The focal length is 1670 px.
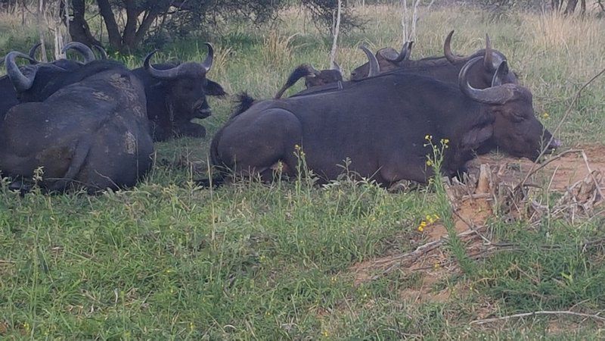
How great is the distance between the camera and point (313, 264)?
9203mm

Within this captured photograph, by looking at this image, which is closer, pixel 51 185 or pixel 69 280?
pixel 69 280

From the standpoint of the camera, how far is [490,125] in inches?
562

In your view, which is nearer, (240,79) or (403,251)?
(403,251)

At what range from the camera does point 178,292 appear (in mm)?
8570

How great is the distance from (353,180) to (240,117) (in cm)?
170

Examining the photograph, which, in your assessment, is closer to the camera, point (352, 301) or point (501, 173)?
point (352, 301)

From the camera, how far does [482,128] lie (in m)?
14.1

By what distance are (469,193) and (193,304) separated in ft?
7.38

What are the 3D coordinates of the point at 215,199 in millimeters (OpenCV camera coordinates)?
(-625, 210, 12039)

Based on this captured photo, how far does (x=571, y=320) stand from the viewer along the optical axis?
7.79 metres

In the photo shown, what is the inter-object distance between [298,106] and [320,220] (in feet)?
11.9

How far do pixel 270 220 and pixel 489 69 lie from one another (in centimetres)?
624

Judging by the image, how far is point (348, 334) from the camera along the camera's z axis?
25.0 ft

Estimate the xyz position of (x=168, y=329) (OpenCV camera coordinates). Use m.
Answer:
(-0.64, 0.75, 7.94)

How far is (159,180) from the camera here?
13.4 meters

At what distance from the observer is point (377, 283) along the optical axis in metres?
8.64

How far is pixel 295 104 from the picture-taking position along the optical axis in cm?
1397

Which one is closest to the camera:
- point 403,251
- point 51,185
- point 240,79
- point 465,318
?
point 465,318

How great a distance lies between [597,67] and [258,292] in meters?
14.7

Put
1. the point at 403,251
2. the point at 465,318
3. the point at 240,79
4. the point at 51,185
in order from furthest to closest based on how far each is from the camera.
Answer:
the point at 240,79
the point at 51,185
the point at 403,251
the point at 465,318

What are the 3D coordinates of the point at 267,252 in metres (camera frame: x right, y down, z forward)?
(-0.20, 0.47, 9.45)

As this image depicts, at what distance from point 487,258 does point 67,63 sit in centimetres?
857
